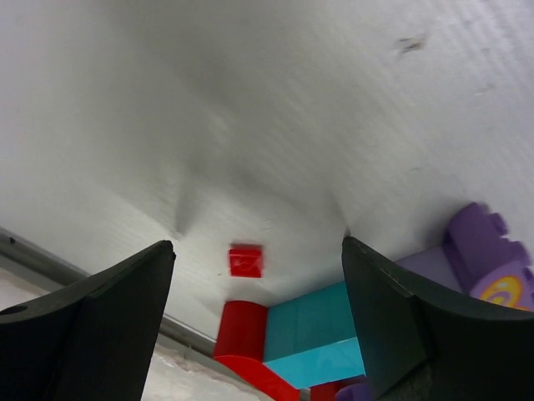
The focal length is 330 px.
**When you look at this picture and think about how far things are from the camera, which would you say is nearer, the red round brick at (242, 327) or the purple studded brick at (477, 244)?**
the purple studded brick

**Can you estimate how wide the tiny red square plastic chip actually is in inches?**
0.7in

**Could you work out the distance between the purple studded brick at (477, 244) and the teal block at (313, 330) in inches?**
3.1in

